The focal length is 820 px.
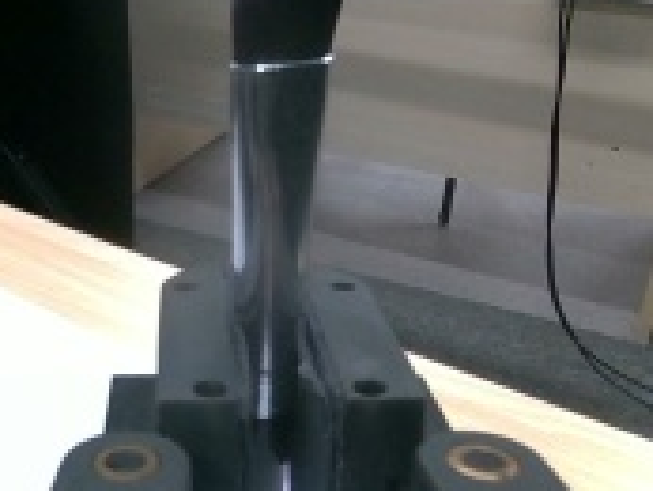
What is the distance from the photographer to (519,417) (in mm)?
421

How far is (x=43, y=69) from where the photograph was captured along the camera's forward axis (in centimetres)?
131.8

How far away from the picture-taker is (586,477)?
38.9 cm

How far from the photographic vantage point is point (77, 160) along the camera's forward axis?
1400 millimetres

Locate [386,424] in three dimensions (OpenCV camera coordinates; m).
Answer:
(0.005, 0.016, 0.076)

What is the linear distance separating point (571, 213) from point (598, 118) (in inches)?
23.40

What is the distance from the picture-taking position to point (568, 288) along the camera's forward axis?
170.5cm

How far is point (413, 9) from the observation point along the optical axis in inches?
55.68

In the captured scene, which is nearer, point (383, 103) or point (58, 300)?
point (58, 300)

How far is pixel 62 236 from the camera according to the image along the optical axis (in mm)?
559

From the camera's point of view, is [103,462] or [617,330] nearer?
[103,462]

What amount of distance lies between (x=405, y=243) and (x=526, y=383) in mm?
468

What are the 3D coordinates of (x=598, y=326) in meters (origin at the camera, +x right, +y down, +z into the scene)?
(0.487, 0.151, 1.602)

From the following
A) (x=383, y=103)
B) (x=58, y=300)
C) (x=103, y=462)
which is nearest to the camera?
(x=103, y=462)

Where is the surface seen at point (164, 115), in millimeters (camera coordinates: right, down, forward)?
(-359, -285, 1778)

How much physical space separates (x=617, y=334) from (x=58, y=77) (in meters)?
1.092

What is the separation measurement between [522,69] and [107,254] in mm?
991

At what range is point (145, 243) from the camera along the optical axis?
5.921 ft

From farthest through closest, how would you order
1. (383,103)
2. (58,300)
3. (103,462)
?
(383,103) → (58,300) → (103,462)

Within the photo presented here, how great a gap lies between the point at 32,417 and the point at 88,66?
1033 mm

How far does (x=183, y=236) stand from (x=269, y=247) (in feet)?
5.827

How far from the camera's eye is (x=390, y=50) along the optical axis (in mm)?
1465
